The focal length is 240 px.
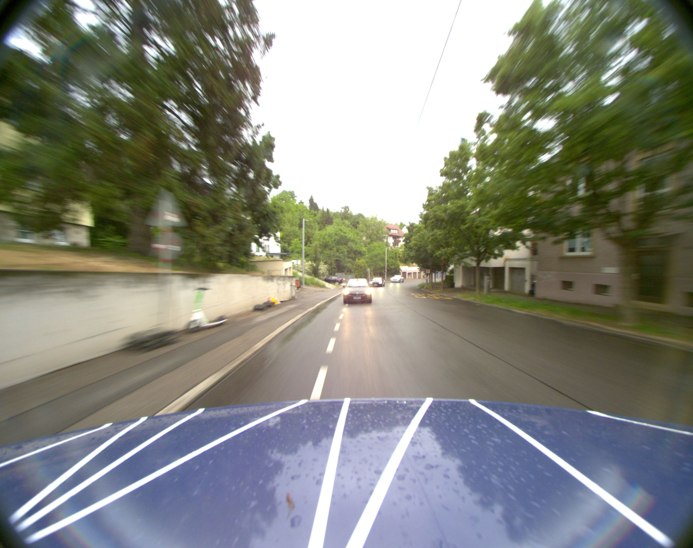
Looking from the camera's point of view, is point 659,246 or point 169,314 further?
point 659,246

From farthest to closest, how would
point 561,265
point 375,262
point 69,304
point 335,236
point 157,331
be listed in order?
1. point 375,262
2. point 335,236
3. point 561,265
4. point 157,331
5. point 69,304

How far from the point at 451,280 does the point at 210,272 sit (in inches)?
1223

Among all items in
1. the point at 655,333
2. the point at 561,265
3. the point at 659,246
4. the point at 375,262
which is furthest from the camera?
the point at 375,262

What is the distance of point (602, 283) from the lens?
11564 mm

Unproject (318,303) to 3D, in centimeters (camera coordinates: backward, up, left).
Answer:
(-1469, -161, 175)

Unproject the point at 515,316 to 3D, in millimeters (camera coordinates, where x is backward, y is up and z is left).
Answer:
(-10491, -1730, -7237)

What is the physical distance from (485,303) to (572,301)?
167 inches

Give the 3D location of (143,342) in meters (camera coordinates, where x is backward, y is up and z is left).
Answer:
(-4.71, -1.26, 3.96)

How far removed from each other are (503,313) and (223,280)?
479 inches

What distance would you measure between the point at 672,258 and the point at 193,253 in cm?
1712

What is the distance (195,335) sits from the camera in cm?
625

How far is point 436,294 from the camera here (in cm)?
2250

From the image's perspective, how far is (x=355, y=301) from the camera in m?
14.8

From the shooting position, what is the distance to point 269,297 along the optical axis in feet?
40.8

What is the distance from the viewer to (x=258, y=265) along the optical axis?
16751 mm

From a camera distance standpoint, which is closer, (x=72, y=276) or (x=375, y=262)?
(x=72, y=276)

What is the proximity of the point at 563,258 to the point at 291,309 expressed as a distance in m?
15.2

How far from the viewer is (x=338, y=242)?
5754 cm

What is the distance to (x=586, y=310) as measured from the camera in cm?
1100

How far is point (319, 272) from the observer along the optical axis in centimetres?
3657

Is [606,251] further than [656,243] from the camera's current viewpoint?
Yes

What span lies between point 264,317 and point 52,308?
19.7 feet
